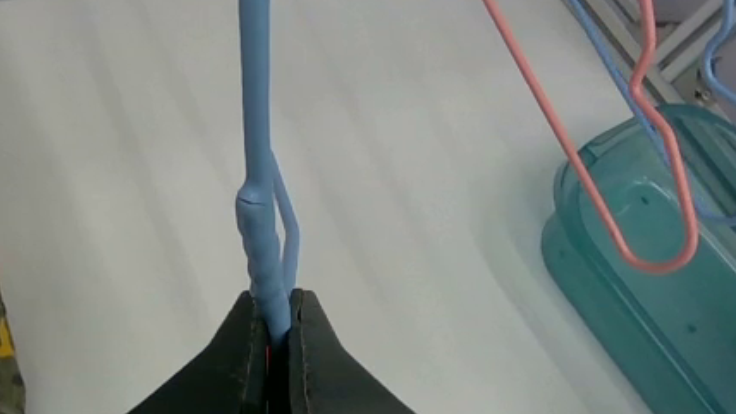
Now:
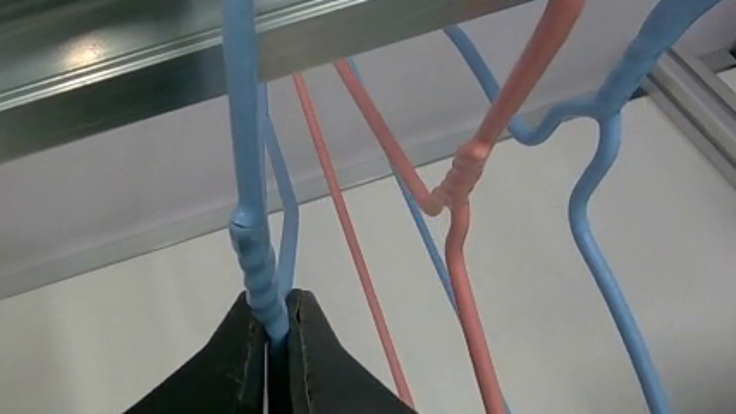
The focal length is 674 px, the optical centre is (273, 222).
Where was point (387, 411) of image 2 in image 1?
on the gripper
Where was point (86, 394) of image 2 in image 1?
[35, 100]
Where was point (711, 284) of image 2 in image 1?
[544, 62]
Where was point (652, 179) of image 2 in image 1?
out of view
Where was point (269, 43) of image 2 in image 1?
out of view
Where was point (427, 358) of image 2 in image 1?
[344, 92]
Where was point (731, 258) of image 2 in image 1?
[557, 46]
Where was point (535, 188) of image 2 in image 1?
out of view
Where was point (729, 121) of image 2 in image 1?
out of view
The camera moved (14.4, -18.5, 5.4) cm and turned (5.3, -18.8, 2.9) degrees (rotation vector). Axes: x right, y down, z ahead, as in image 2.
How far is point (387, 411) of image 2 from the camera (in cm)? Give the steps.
Match in image 1: it moves with the camera, so can't triangulate
Depth ≈ 8.5 cm
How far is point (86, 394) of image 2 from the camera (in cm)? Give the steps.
Match in image 1: (35, 100)
Lens distortion: small
Without the rotation = (35, 100) rotated by (-5.3, 18.8, -2.9) degrees = (263, 175)
Disparity in y = 175 - 394 = -219 px
Pixels from centre = 175 - 222 = -47 px
Depth = (focal length × move down - pixels from centre × move ahead) / disparity = (674 × (-18.5) - (-47) × 5.4) / (-219) = (-12469 - (-253.8)) / (-219) = -12215.2 / (-219) = 55.8 cm
